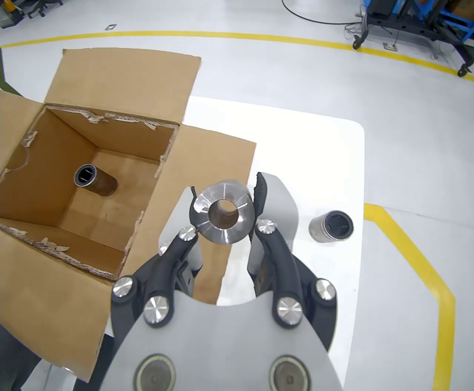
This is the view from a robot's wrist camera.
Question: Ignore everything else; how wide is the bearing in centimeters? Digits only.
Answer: 4.9

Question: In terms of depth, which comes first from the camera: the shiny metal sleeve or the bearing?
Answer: shiny metal sleeve

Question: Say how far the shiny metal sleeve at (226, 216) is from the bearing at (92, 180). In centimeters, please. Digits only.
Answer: 36.1

